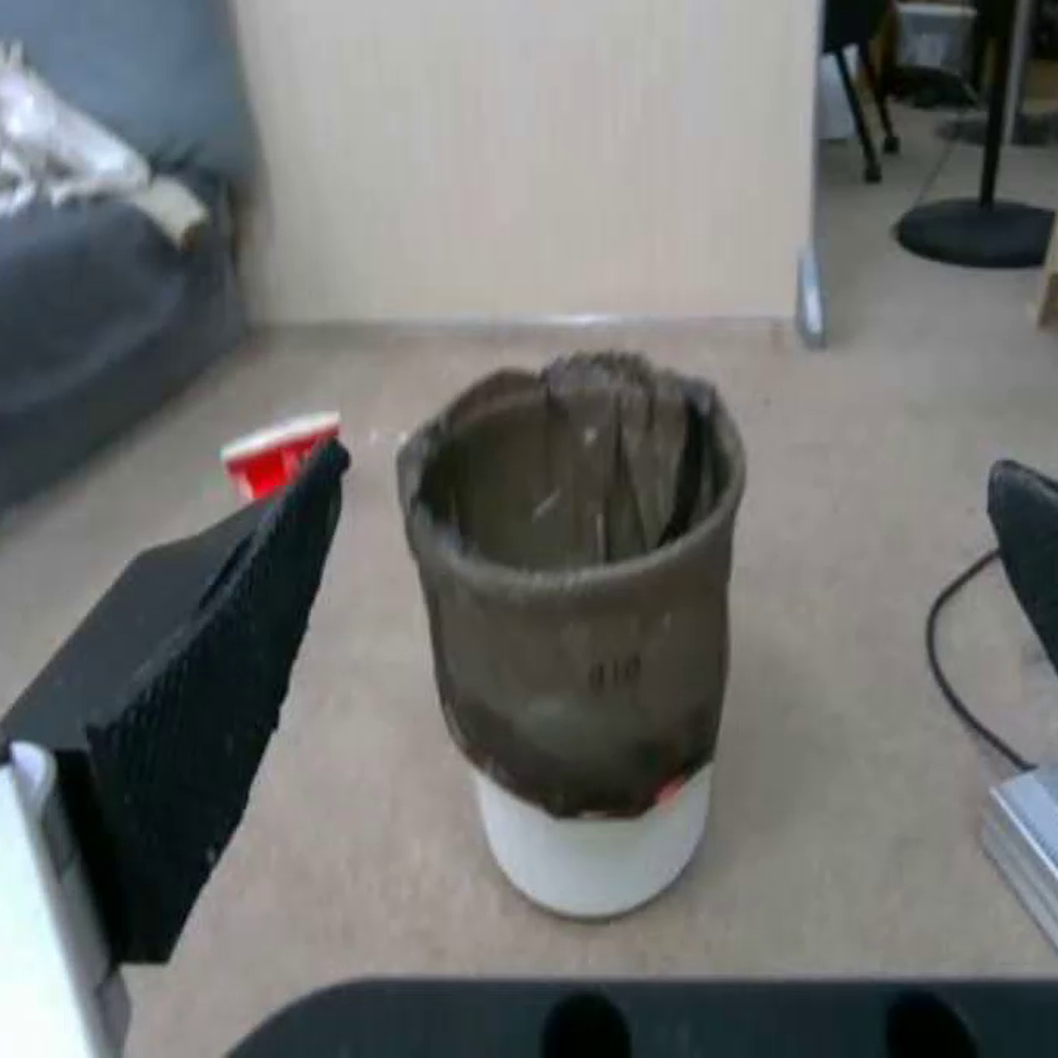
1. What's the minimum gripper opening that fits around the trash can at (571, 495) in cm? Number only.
20.4
